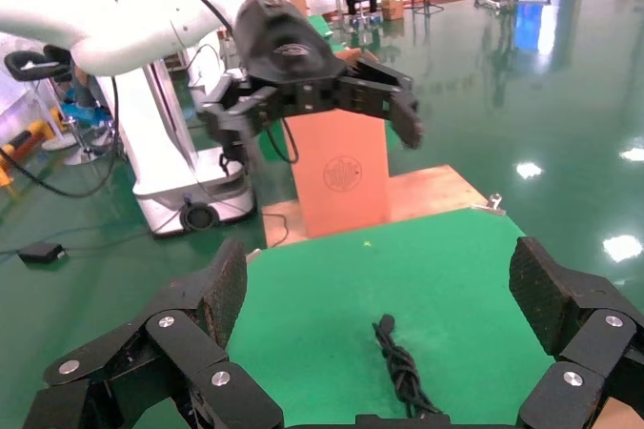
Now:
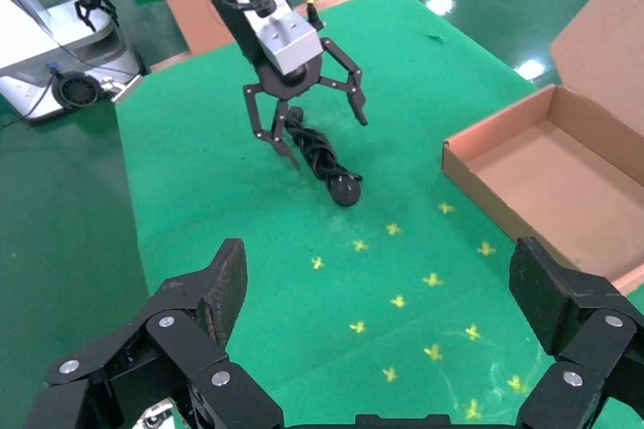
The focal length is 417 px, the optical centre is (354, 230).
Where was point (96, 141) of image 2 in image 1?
[199, 260]
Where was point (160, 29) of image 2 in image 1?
[278, 176]
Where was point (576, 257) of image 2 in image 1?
out of view
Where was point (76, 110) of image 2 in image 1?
[192, 232]
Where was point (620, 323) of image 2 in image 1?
on the gripper
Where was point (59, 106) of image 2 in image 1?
[181, 227]
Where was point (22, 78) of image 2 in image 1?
[162, 202]
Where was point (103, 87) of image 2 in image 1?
[219, 217]
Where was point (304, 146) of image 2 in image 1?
[388, 363]
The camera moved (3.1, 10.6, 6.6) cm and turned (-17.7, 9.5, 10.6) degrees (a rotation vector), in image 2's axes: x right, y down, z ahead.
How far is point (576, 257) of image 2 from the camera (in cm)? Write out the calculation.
Same point in image 1: out of view, so can't triangulate
Depth by eye ≈ 42.9 cm
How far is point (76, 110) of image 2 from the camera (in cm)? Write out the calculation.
Same point in image 1: (192, 232)
Lens distortion: small
Without the rotation = (192, 232) rotated by (17.7, -9.5, -10.6) degrees = (89, 136)
Parallax in y = 136 − 110 = 26 px
Pixels from centre = 136 − 230 = -94 px
Depth = (focal length × move down − pixels from centre × move ahead) ÷ parallax = (417 × 10.6 − (-94) × 6.6) ÷ 26 = (4420.2 − (-620.4)) ÷ 26 = 5040.6 ÷ 26 = 193.9 cm
